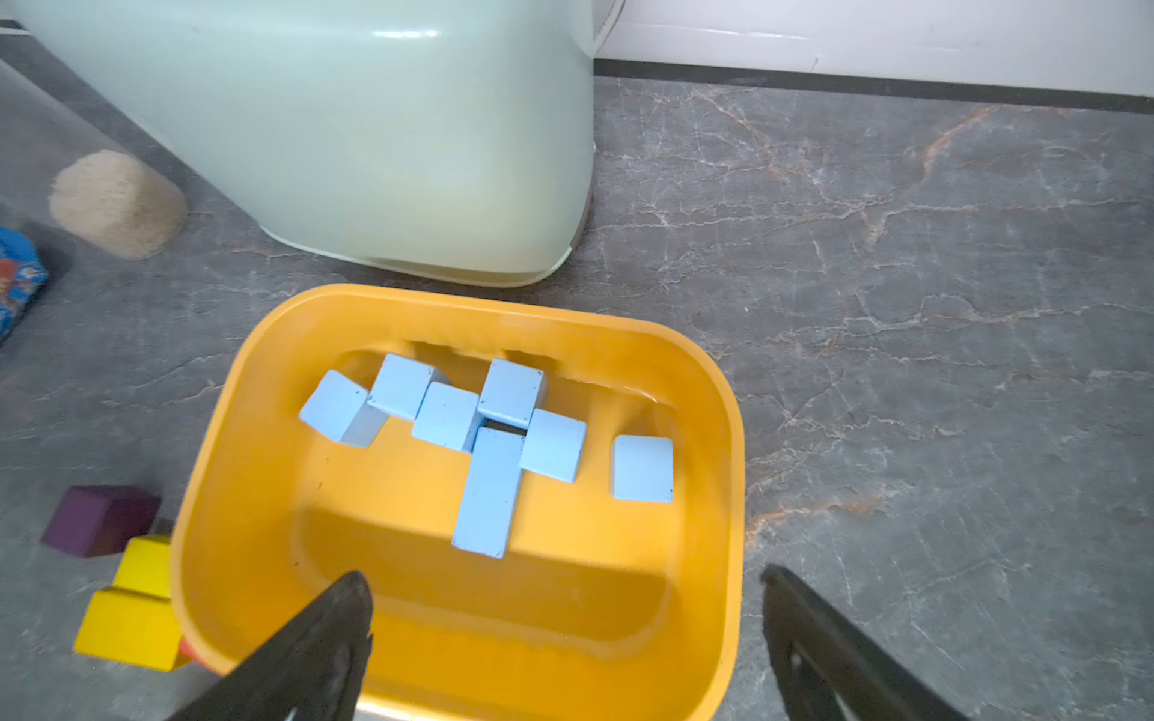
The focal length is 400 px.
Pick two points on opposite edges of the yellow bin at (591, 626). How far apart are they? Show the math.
Physical size ~ 24.6 cm
Edge pixels: (191, 480), (742, 542)
Size in the image = sqrt((742 - 191)**2 + (542 - 480)**2) = 554 px
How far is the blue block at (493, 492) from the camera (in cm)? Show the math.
Physical size ~ 2.8 cm
Edge pixels: (466, 486), (516, 498)
Size in the image = sqrt((516 - 466)**2 + (498 - 486)**2) = 51 px
Distance = focal length * physical size / size in the image = 400 * 2.8 / 51 = 22.0 cm
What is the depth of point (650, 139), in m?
0.296
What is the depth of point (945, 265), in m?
0.257
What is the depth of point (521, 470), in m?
0.223
